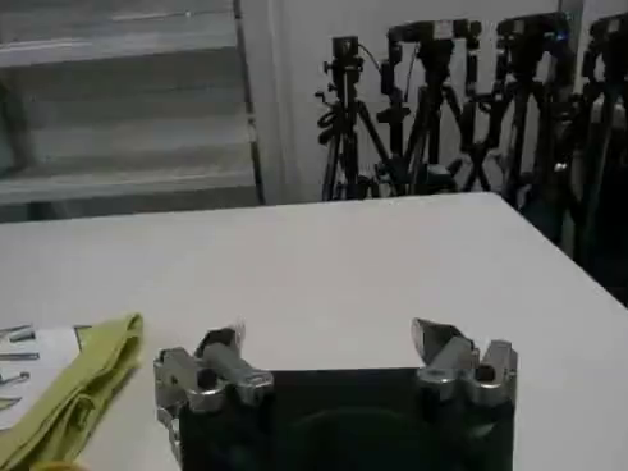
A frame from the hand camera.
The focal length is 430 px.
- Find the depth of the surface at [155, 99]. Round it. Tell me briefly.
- Estimated at 1.48 metres.
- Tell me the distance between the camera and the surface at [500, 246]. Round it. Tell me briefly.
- Roughly 0.54 metres.
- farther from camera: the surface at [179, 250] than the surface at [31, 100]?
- No
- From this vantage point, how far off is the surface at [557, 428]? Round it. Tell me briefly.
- The depth is 0.28 metres.
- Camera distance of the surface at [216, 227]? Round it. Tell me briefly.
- Roughly 0.68 metres from the viewpoint.
